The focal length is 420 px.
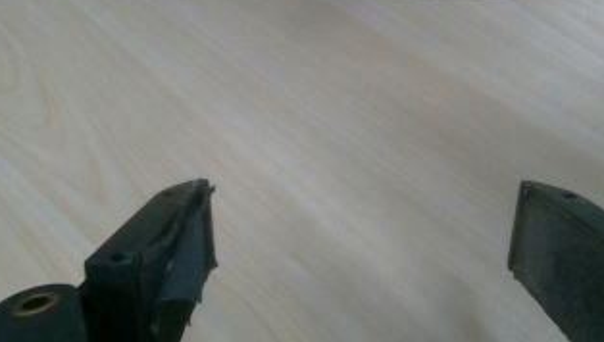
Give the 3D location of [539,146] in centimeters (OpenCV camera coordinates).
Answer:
(8.5, -0.9, 14.4)

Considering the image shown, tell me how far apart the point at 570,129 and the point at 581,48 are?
1.69 inches

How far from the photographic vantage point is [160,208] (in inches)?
3.20

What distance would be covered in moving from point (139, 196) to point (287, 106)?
65 millimetres

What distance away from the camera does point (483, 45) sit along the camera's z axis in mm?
171

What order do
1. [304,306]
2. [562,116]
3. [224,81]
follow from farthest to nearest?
[224,81]
[562,116]
[304,306]

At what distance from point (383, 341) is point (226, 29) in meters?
0.15

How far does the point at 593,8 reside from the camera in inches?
6.89

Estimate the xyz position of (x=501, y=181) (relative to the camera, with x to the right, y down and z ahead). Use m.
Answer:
(0.068, 0.004, 0.139)

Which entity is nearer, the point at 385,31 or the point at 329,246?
the point at 329,246

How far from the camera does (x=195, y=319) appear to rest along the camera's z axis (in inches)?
5.03

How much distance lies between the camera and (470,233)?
13.1cm

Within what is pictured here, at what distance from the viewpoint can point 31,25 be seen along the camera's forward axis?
0.689ft

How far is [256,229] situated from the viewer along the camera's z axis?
0.14 meters

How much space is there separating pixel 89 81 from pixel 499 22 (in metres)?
0.18

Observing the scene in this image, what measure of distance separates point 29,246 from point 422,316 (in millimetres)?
134

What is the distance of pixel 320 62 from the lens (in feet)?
0.58

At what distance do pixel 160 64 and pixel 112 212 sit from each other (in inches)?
2.79

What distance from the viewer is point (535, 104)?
0.15 metres

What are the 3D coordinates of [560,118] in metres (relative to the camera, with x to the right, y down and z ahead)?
(0.096, -0.020, 0.149)

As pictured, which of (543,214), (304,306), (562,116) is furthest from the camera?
(562,116)

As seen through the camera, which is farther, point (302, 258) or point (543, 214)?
point (302, 258)
